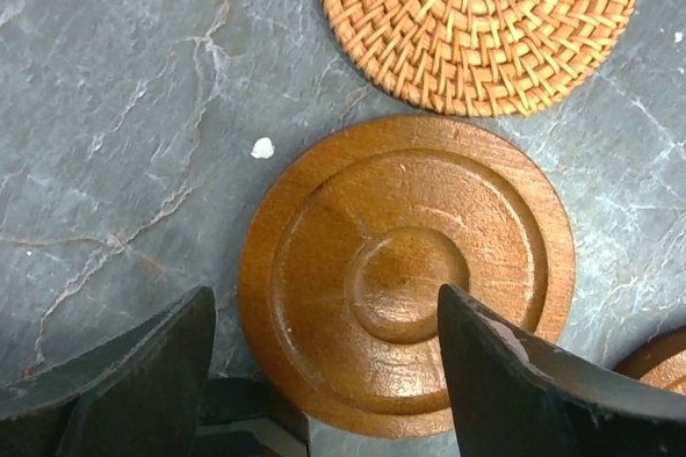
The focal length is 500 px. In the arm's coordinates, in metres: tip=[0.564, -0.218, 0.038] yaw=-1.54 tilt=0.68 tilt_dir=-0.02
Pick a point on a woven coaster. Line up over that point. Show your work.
Woven coaster: at (479, 22)
Where the gripper would land: (323, 282)
Error right in the image: about 0.046 m
Error up in the image: about 0.080 m
Image right, in the arm's axes = (cos(yaw), sin(yaw)) = (cos(-1.54), sin(-1.54)) = (0.031, -1.000)
Image up, in the arm's axes = (-sin(yaw), cos(yaw)) = (1.000, 0.031)
Move = error right * image right + error up * image up = 0.046 * (0.031, -1.000) + 0.080 * (1.000, 0.031) = (0.081, -0.044) m
New position = tip + move = (0.564, -0.218) + (0.081, -0.044) = (0.645, -0.262) m
Distance to move = sqrt(0.081^2 + (-0.044)^2) = 0.092 m
Lined up before the move (within 0.02 m)? 0.092 >= 0.02, so no
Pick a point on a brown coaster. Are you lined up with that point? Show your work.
Brown coaster: at (405, 273)
Where the gripper would land: (323, 282)
Error right in the image: about 0.027 m
Error up in the image: about 0.002 m
Image right, in the arm's axes = (cos(yaw), sin(yaw)) = (cos(-1.54), sin(-1.54)) = (0.031, -1.000)
Image up, in the arm's axes = (-sin(yaw), cos(yaw)) = (1.000, 0.031)
Move = error right * image right + error up * image up = 0.027 * (0.031, -1.000) + 0.002 * (1.000, 0.031) = (0.003, -0.027) m
New position = tip + move = (0.564, -0.218) + (0.003, -0.027) = (0.567, -0.245) m
Distance to move = sqrt(0.003^2 + (-0.027)^2) = 0.027 m
Lined up (within 0.02 m)? 0.027 >= 0.02, so no
